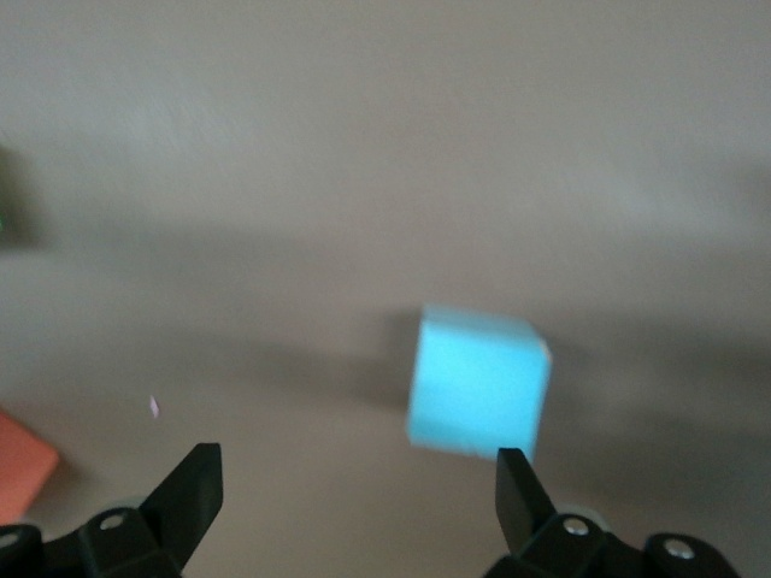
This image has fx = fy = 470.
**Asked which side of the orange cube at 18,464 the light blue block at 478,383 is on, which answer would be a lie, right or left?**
left

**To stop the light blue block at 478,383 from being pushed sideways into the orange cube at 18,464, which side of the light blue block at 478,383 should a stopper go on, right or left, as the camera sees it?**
left

